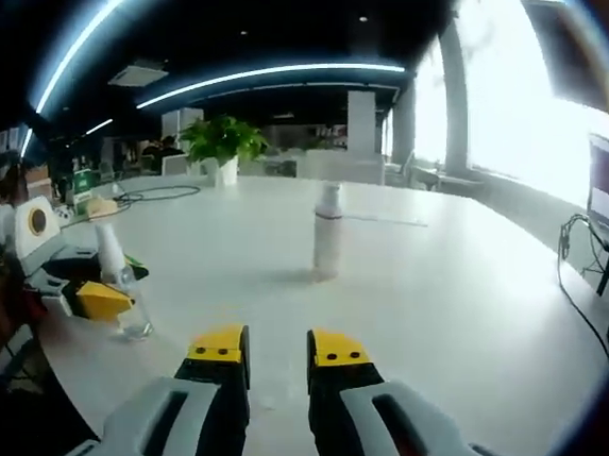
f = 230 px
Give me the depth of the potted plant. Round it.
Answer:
82 centimetres
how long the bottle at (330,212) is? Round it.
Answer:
12 centimetres
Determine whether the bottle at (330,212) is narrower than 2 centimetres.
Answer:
No
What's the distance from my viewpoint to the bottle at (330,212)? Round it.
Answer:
25 centimetres
